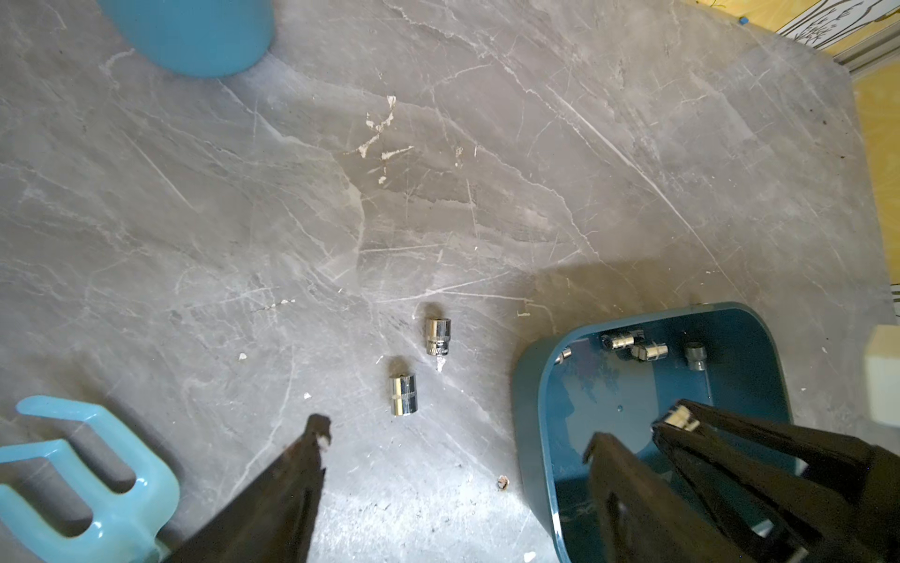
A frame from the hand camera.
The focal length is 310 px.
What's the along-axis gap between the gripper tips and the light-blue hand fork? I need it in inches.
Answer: 1.6
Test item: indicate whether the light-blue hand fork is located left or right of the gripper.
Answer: left
